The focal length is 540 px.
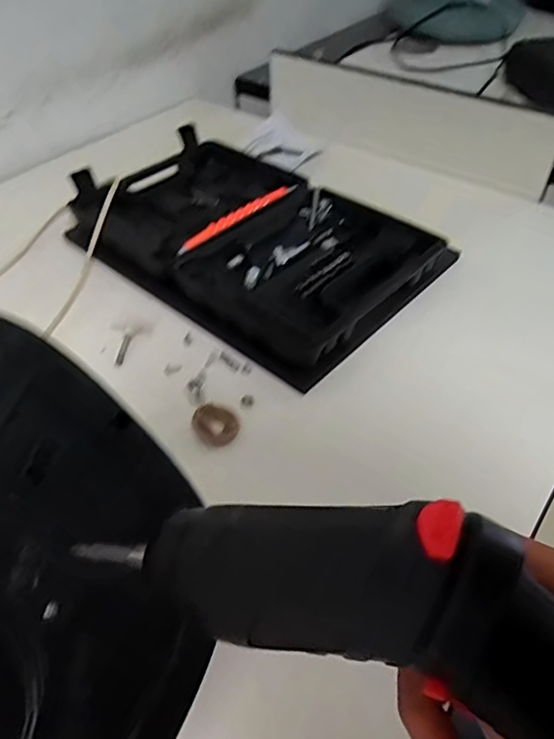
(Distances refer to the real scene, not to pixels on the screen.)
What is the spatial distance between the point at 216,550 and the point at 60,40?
742 mm

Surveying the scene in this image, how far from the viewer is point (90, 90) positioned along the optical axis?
0.767m

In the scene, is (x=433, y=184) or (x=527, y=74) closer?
(x=433, y=184)

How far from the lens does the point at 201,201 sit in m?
0.581

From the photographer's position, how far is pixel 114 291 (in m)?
0.523

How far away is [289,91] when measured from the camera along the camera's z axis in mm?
742

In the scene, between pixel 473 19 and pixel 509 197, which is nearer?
pixel 509 197

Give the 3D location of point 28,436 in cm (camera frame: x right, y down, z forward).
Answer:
(-10.7, 2.9, 23.5)

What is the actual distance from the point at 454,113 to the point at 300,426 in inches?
18.44

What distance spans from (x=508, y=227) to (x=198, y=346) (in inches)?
17.36

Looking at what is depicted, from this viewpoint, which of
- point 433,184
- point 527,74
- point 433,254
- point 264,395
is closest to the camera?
point 264,395

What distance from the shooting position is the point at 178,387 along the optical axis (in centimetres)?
44.0

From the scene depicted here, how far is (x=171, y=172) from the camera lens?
2.072 ft

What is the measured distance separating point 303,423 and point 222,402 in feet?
0.215

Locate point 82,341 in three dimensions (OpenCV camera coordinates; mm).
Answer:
(-171, -25, 477)

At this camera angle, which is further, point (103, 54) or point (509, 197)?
point (103, 54)

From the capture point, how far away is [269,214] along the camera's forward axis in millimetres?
582

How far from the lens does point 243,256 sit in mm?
519

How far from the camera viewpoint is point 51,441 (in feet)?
0.791

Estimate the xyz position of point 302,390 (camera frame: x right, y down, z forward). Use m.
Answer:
(0.020, 0.017, 0.433)

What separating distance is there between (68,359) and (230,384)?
0.184 meters

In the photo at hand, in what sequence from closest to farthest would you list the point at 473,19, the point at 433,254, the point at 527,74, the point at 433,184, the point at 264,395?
the point at 264,395 → the point at 433,254 → the point at 433,184 → the point at 527,74 → the point at 473,19

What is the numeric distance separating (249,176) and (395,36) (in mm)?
663
